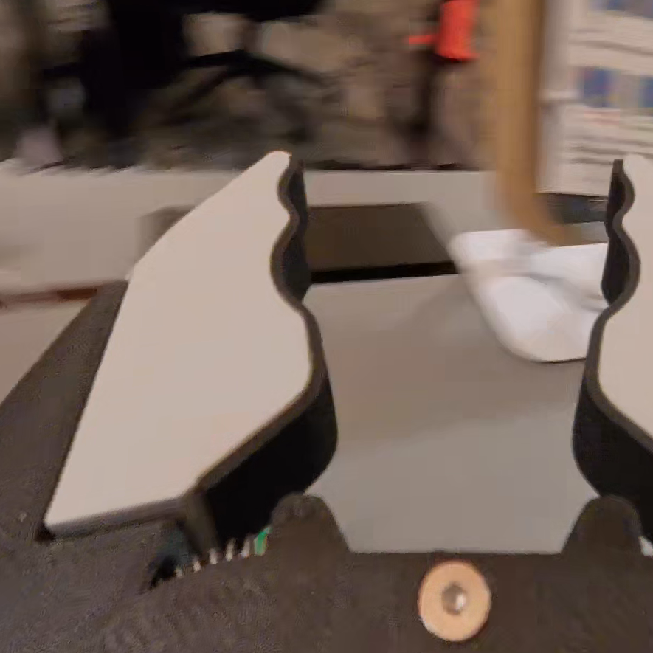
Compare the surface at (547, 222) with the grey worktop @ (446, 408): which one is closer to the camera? The surface at (547, 222).
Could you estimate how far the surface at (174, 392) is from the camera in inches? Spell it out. Three inches.
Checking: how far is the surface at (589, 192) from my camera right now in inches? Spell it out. Thirteen inches.
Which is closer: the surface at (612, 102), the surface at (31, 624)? The surface at (31, 624).
